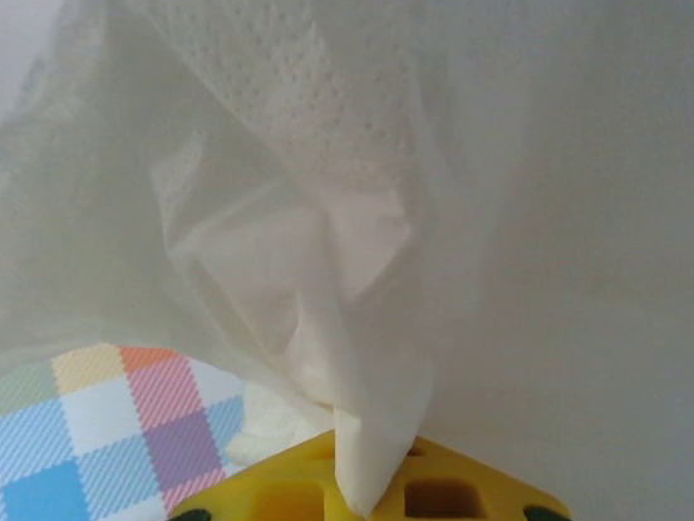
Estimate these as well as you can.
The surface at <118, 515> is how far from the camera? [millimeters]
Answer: 642 mm
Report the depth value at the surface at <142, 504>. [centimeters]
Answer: 65 cm
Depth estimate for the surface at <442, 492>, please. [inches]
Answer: 3 in
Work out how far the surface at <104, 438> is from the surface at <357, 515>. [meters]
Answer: 0.73 m
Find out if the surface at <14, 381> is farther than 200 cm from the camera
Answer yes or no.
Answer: no
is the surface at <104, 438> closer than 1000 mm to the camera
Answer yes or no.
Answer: yes
